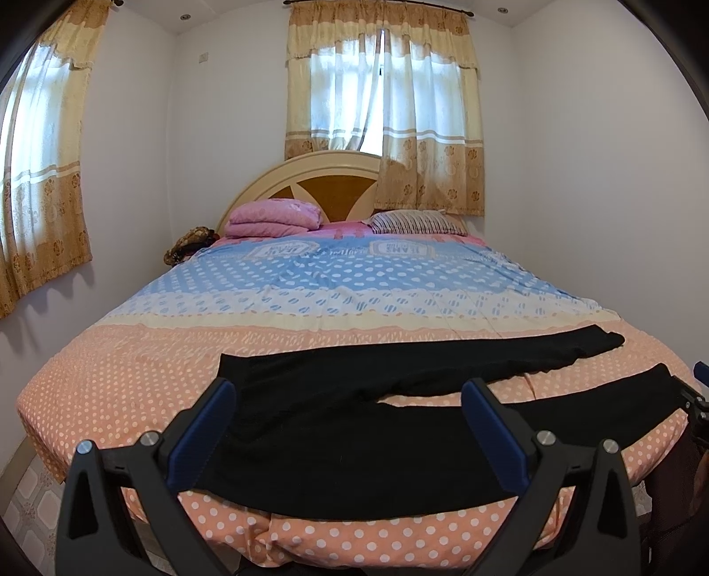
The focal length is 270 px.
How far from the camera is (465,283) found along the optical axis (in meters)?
0.804

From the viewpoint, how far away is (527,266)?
76.76 inches

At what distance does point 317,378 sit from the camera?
1.340 ft

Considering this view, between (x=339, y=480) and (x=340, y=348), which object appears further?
(x=340, y=348)

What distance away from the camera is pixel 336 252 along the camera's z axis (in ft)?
3.805

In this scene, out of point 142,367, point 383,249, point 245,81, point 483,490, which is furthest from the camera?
point 245,81

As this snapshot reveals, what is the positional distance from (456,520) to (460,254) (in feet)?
3.654

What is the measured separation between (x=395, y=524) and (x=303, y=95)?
2.225 meters

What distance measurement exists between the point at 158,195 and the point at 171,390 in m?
2.132

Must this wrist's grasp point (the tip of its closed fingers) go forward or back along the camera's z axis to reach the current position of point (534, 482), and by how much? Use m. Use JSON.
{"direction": "back", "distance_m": 0.085}

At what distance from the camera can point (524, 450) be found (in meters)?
0.058

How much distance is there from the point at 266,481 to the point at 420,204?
1889 mm

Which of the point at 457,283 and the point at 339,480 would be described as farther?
the point at 457,283

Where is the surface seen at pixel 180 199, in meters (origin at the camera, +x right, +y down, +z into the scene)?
(-1.418, -0.884, 1.877)

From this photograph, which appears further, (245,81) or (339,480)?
(245,81)

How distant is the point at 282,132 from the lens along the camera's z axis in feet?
5.572

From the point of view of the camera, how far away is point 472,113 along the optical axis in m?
1.558

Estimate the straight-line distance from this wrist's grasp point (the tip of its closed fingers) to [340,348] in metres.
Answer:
0.358

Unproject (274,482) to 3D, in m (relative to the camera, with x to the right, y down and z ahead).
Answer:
(-0.079, 0.196, 0.242)

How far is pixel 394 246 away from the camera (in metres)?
1.264

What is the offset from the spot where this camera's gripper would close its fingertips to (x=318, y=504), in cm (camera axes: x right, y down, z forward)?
(-2.8, 17.2, 9.1)

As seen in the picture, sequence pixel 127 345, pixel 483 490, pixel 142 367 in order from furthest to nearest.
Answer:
pixel 127 345, pixel 142 367, pixel 483 490

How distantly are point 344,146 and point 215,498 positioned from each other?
2.031 metres

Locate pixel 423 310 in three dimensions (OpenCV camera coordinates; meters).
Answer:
(0.183, 0.019, 0.632)

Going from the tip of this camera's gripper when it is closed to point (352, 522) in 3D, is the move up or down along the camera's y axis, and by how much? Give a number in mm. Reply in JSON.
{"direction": "down", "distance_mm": 187}

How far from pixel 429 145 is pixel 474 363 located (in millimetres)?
1775

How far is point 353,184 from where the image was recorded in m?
1.803
